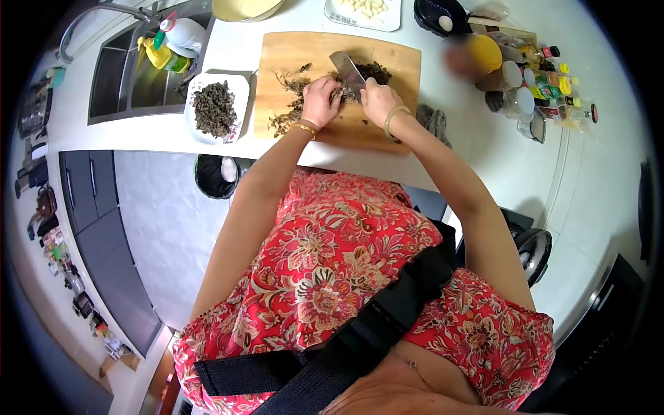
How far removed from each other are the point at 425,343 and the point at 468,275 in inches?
3.61

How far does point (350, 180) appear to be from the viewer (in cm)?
41.7

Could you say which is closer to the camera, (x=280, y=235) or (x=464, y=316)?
(x=464, y=316)

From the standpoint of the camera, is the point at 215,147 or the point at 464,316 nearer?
the point at 464,316

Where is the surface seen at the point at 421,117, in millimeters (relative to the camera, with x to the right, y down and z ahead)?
(234, -235, 475)

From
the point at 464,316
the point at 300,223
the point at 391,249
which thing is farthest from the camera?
the point at 300,223

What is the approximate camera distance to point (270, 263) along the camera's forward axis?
0.561 feet

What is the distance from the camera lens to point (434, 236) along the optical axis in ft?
0.65

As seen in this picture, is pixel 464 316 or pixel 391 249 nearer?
pixel 464 316

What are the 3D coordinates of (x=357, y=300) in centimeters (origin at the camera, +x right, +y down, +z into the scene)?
(2.1, 6.9, 15.1)

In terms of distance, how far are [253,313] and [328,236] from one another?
0.298 ft

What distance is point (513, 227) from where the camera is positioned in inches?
26.74

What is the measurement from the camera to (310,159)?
0.53 metres

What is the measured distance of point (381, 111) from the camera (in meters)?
0.33

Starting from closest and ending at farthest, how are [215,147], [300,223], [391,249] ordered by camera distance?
[391,249]
[300,223]
[215,147]

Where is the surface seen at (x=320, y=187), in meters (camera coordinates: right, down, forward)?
(-0.019, -0.042, 0.417)

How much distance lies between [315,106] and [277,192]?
0.683ft

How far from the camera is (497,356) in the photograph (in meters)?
0.09

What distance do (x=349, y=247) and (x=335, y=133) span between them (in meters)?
0.38

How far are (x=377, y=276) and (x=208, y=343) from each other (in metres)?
0.15

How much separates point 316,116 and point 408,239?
33.5 centimetres

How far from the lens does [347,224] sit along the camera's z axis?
19.9 cm

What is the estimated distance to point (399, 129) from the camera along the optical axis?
319mm
